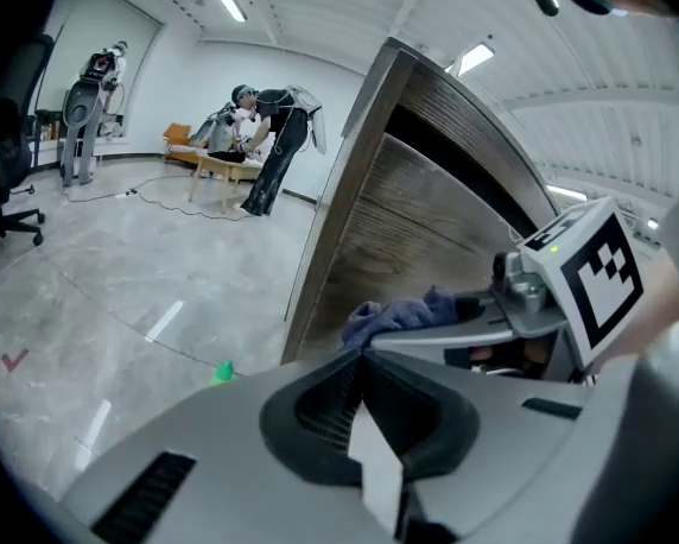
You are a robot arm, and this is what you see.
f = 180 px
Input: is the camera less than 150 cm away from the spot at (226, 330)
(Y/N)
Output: Y
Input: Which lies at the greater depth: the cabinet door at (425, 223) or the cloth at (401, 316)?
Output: cabinet door
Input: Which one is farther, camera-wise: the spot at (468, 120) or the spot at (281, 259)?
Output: spot at (281, 259)
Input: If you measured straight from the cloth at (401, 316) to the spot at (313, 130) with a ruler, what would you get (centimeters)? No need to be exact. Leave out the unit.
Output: 182
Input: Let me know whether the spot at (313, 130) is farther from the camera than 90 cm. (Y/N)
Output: Y
